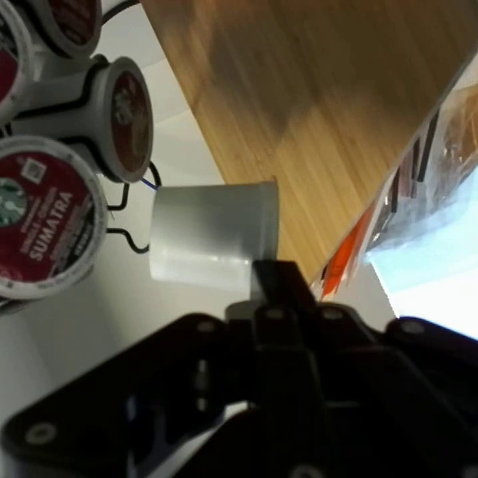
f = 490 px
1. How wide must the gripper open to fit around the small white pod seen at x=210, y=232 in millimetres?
47 mm
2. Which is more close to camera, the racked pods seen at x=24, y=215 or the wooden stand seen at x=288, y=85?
the racked pods
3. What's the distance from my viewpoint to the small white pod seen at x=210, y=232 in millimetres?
177 mm
